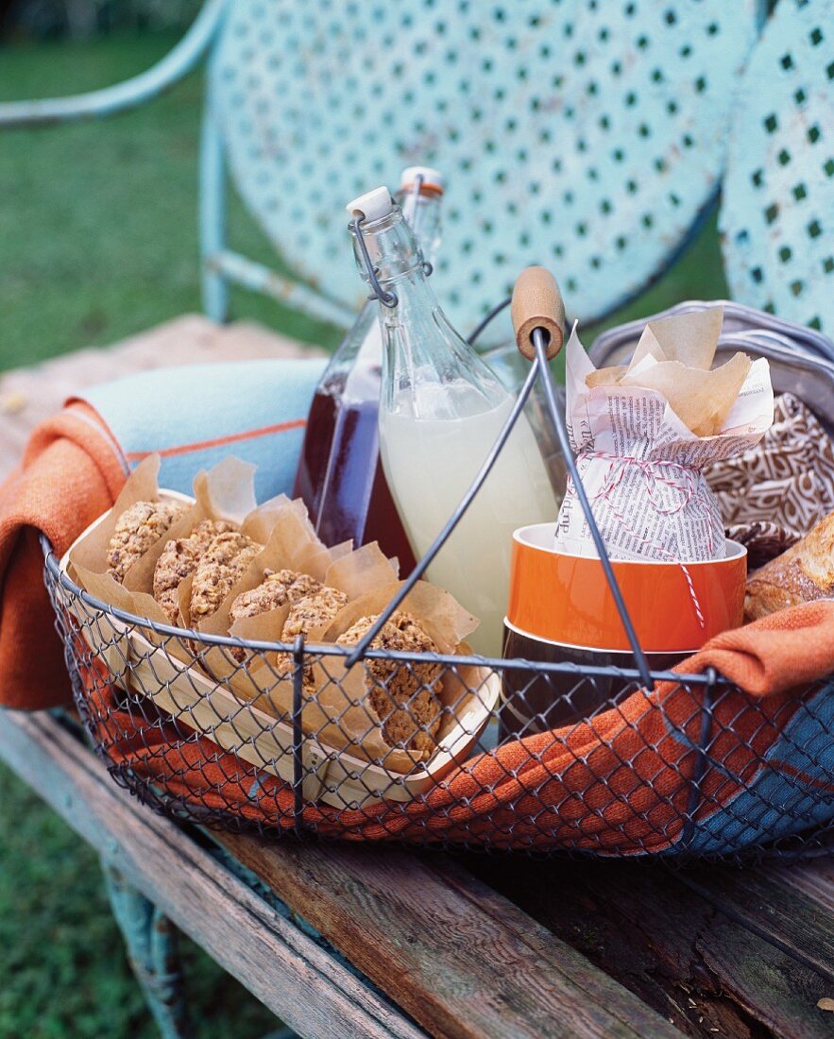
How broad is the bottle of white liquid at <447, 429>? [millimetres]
82 millimetres.

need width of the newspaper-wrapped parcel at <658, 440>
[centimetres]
9.1 centimetres.

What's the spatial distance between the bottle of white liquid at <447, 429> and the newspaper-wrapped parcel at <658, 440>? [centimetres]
13.9 centimetres.

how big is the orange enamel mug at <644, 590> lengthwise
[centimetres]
11.5 centimetres.

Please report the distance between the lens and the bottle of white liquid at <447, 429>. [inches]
35.6 inches.

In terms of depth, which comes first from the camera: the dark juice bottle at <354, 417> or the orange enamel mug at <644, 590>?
The orange enamel mug.

